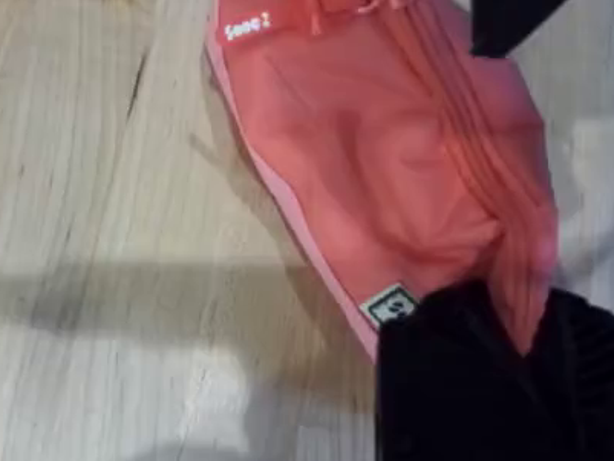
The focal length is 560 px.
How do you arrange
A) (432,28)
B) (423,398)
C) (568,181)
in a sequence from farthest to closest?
(568,181) > (432,28) > (423,398)

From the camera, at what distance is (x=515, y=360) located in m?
0.15

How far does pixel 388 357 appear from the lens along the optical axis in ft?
0.48

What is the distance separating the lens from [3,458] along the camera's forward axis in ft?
0.70

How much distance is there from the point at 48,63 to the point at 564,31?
0.826ft

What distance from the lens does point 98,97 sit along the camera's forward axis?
247 mm

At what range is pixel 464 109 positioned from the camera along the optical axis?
18.8cm

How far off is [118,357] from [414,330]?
12.9cm

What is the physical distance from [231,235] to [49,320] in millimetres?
77

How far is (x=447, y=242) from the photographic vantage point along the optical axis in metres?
0.19

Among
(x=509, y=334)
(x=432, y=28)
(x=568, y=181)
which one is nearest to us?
(x=509, y=334)

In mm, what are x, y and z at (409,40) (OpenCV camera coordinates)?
(36, -65, 192)

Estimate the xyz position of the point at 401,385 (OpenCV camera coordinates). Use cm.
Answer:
(2.4, 3.9, 13.7)

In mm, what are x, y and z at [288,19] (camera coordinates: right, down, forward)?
(-6, -74, 200)

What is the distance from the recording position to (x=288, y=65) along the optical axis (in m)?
0.20

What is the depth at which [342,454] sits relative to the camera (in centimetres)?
23.2

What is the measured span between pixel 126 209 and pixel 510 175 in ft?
0.50

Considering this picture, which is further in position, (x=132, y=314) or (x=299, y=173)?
(x=132, y=314)

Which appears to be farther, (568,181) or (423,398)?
(568,181)

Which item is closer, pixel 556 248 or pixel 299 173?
pixel 556 248

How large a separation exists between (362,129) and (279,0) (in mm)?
54

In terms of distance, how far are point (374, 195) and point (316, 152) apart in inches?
1.01

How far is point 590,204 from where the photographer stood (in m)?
0.27
